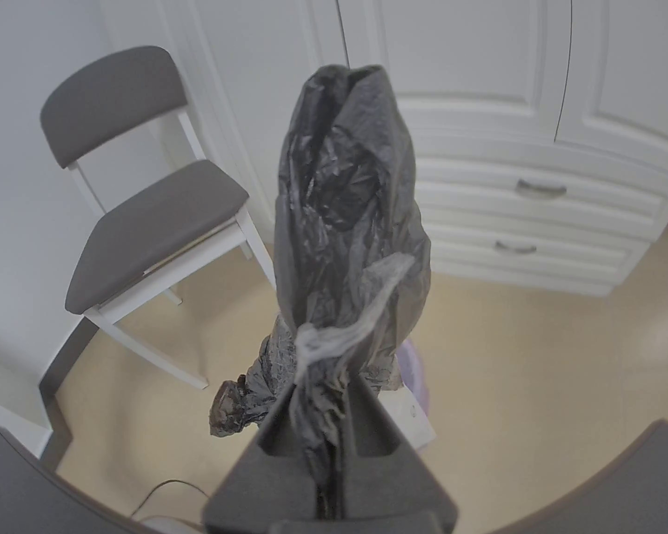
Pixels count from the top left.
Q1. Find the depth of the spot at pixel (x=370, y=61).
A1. Roughly 0.342 meters.

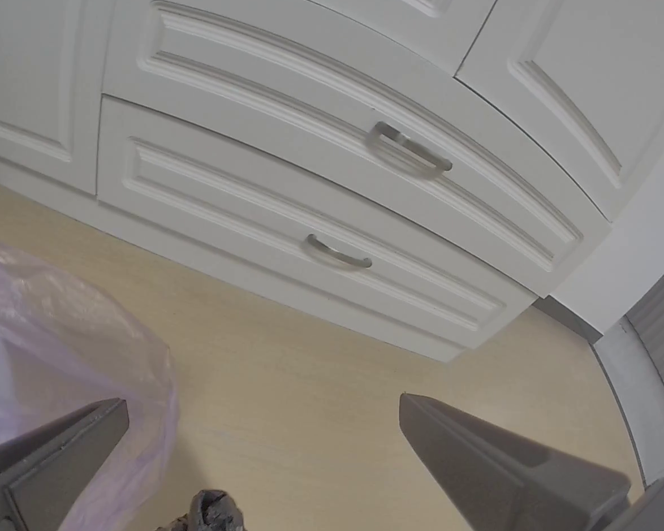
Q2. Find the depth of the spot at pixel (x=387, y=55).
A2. Roughly 0.277 meters.

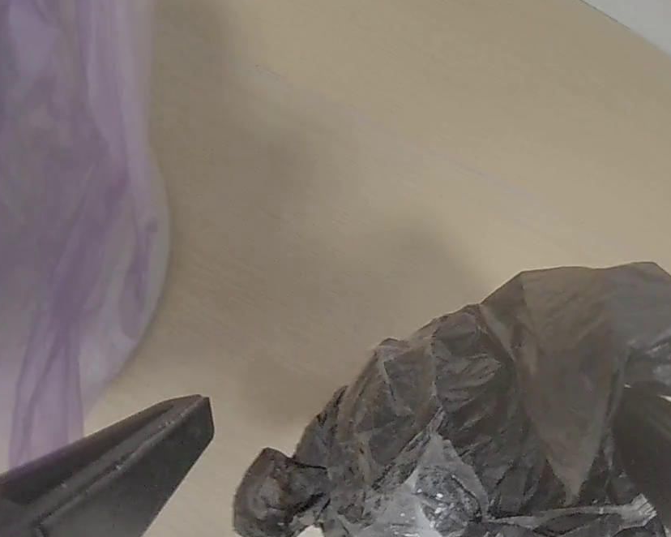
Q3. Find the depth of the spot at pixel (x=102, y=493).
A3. Roughly 0.064 meters.

